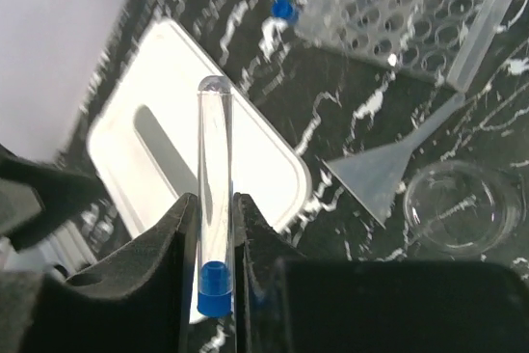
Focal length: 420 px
Tap the blue-capped tube at pixel (216, 235) on its side farthest from the funnel at pixel (369, 172). Does it scoot left or right as the camera sees it?
(a) left (b) right
=> b
To push the blue-capped tube at pixel (216, 235) closer to the funnel at pixel (369, 172), which way in the camera image should the gripper shove it, right or left?
(a) right (b) left
=> a
